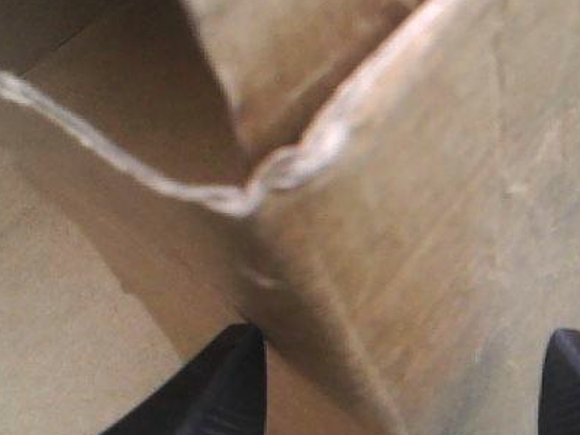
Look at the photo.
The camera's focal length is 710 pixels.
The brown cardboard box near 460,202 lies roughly 0.04 meters from the fingertips.
